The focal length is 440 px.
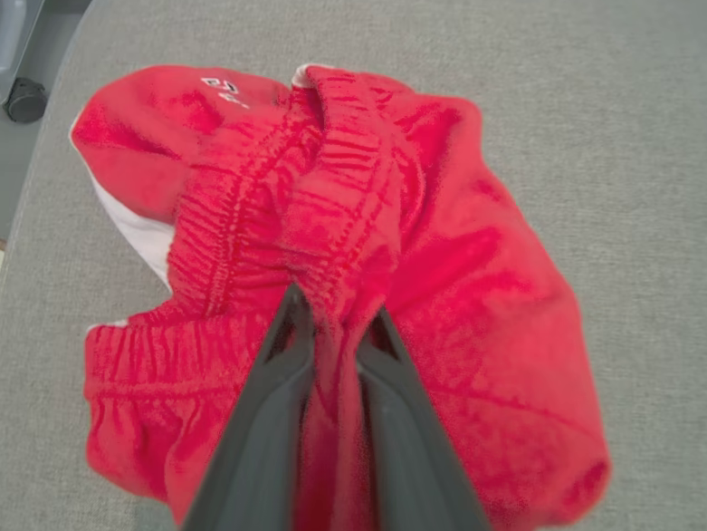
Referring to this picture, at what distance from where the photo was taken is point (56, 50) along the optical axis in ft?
2.20

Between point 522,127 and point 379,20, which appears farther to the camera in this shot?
point 379,20

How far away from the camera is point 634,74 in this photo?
0.830 ft

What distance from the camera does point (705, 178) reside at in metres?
0.23

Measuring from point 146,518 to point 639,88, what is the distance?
337 mm

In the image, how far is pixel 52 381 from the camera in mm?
216

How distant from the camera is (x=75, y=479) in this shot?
0.659 ft

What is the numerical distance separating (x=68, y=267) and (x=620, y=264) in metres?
0.28

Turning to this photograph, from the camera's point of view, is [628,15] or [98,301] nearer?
[98,301]

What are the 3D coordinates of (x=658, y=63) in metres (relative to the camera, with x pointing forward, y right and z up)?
(0.256, 0.178, 0.118)

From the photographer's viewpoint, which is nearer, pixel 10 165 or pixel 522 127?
pixel 522 127

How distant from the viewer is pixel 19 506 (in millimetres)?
204

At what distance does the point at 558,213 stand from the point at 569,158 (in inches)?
1.32

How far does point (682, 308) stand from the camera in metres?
0.21

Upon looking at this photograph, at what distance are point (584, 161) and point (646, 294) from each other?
0.242 ft

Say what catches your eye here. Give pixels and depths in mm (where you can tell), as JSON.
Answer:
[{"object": "garment", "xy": [342, 260]}, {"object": "wheeled table leg", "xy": [7, 25], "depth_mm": 621}]

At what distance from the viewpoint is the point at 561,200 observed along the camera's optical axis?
0.23 m

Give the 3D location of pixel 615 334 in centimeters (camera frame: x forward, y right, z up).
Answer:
(20.9, 12.3, -3.3)
